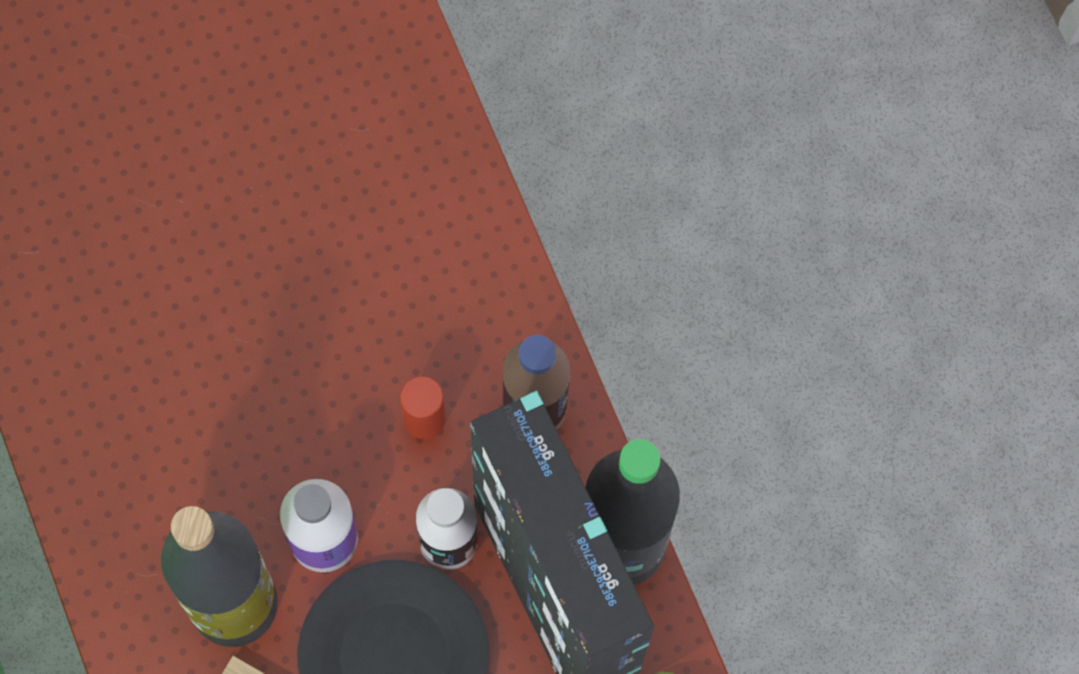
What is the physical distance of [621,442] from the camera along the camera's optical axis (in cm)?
214.8

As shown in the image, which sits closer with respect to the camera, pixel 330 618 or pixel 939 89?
pixel 330 618

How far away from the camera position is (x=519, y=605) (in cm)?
210.4

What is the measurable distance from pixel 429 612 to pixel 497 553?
0.259ft

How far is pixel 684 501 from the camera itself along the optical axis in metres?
3.108

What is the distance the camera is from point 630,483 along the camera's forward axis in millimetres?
1853

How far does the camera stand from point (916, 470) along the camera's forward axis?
312.4 centimetres

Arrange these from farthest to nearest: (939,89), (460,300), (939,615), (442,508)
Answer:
1. (939,89)
2. (939,615)
3. (460,300)
4. (442,508)

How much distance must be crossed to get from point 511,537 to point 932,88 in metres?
1.525

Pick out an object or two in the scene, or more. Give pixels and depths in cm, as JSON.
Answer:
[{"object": "cylinder", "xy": [422, 407], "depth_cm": 207.9}]

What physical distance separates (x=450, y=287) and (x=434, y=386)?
135 millimetres

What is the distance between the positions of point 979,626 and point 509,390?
121.6cm

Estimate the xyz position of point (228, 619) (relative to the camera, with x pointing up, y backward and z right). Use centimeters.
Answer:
(-22.9, -197.4, -25.2)

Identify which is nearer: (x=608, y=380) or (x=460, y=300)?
(x=460, y=300)

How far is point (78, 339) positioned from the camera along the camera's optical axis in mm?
2169

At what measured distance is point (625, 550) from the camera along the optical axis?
1967mm

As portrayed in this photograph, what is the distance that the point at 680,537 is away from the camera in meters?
3.094

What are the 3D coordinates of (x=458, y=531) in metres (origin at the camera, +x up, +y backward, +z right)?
(-0.160, -2.015, -0.066)
